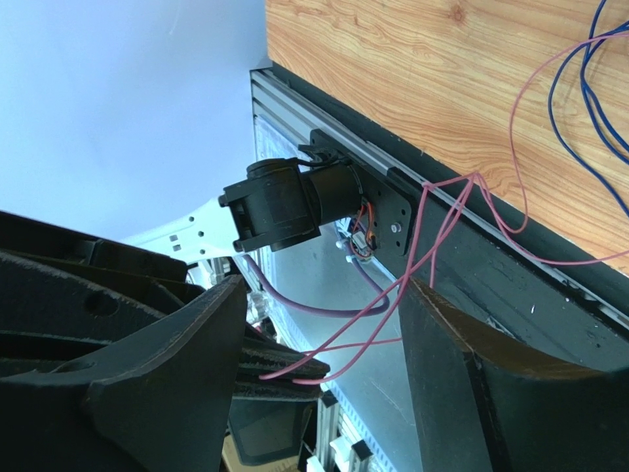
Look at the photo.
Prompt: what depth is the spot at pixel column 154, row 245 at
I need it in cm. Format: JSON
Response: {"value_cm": 43.5}

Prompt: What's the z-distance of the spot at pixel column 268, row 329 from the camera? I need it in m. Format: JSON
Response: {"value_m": 1.017}

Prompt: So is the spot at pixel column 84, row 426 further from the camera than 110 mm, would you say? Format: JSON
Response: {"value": false}

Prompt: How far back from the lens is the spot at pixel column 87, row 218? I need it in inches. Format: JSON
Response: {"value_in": 27.5}

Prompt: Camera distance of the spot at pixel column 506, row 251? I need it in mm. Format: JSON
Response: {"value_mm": 332}

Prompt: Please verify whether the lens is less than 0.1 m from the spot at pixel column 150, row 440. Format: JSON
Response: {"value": true}

